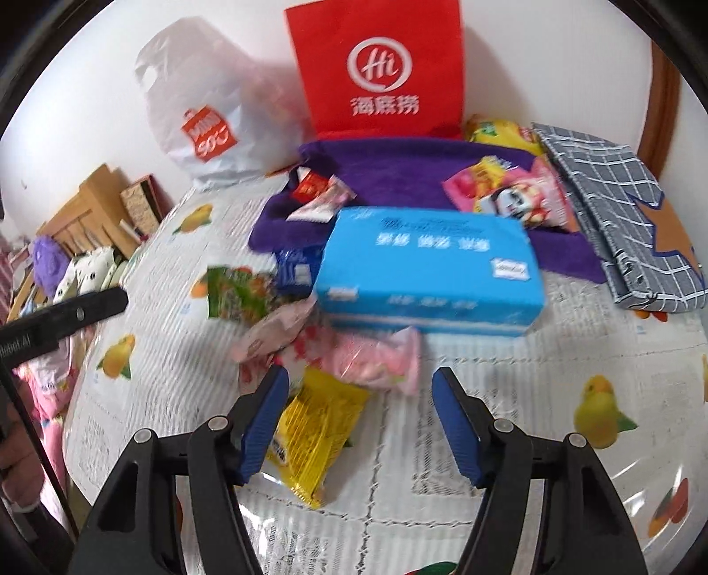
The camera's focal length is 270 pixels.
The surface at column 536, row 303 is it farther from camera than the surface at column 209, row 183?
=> no
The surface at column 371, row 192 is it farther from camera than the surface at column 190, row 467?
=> yes
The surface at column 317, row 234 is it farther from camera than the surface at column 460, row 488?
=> yes
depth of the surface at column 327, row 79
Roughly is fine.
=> 29 cm
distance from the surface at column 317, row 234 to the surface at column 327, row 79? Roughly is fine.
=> 25 cm
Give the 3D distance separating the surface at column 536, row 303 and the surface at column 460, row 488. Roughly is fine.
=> 13 cm
